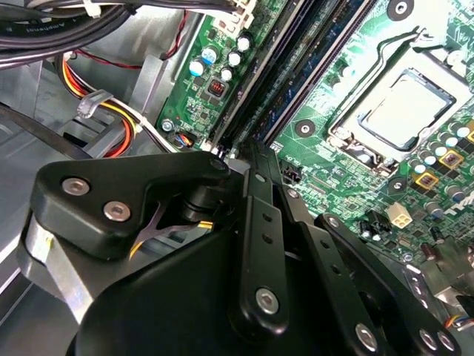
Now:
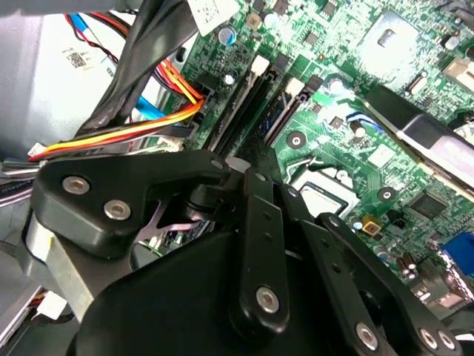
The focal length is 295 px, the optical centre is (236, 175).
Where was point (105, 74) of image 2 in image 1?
out of view
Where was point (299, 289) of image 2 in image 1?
on the gripper
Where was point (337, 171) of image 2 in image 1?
[448, 53]
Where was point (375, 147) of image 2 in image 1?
out of view
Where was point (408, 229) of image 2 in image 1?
out of view
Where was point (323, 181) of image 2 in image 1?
[429, 66]
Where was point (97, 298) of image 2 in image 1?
on the gripper
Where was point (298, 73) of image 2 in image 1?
out of view
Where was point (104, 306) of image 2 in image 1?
on the gripper
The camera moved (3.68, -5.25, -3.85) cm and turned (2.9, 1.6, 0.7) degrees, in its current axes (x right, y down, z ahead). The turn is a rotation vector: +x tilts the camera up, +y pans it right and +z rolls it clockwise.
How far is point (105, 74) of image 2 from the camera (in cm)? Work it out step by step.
Same point in image 1: out of view, so can't triangulate
Depth ≈ 13.2 cm
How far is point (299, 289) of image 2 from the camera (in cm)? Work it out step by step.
Same point in image 1: it moves with the camera, so can't triangulate
Depth ≈ 8.2 cm
